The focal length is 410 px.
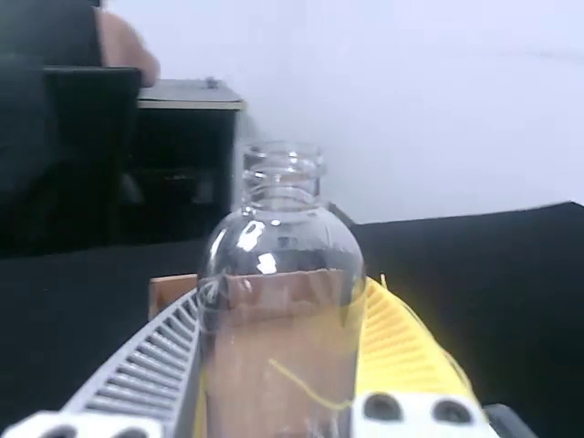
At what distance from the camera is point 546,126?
0.713 m

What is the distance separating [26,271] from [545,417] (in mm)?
449

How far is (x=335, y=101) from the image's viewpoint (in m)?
1.316

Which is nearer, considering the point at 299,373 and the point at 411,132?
the point at 299,373

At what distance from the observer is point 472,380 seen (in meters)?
0.321

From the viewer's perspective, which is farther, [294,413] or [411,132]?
[411,132]

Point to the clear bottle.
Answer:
(279,302)

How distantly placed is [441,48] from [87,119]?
0.739 m

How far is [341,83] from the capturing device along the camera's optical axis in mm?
1279

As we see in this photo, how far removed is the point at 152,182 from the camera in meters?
1.862

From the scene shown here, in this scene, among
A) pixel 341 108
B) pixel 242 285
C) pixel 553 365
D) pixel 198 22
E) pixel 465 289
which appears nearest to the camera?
pixel 242 285

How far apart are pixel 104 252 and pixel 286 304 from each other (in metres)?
0.395

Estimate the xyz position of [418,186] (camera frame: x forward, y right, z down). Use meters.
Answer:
(0.994, 0.327, -0.065)

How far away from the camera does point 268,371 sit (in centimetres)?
9.2

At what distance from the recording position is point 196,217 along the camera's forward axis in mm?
1850

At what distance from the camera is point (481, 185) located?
832 mm

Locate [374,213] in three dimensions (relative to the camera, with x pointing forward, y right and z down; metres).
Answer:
(1.161, 0.261, -0.002)

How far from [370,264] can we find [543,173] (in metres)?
0.452
